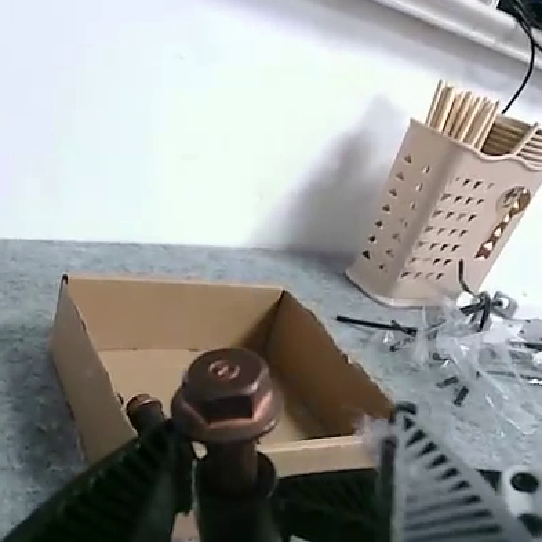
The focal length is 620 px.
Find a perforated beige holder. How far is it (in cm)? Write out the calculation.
Location: (458, 207)
Endpoints: (413, 303), (478, 150)
Size in the image = √((478 - 413)² + (303 - 150)²) = 166 px
Actual size ≈ 15.0 cm
Depth = focal length × actual size / size in the image = 620 × 15.0 / 166 = 56.0 cm
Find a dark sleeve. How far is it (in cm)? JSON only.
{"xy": [240, 533], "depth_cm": 12.3}
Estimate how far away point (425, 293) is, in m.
0.60
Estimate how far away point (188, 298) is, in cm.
38.3
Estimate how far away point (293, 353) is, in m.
0.41
